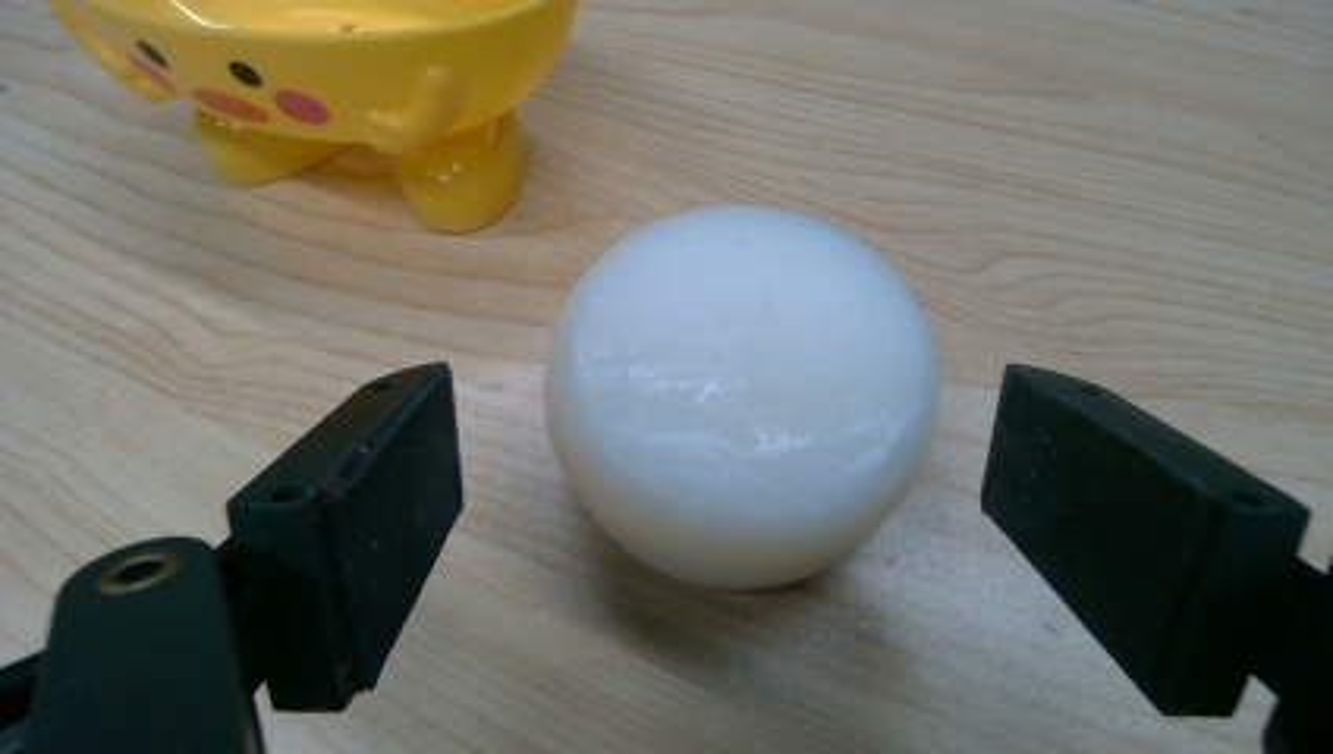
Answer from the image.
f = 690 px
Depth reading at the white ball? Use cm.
10.6 cm.
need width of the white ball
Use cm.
6.1 cm.
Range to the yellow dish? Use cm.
12.6 cm.
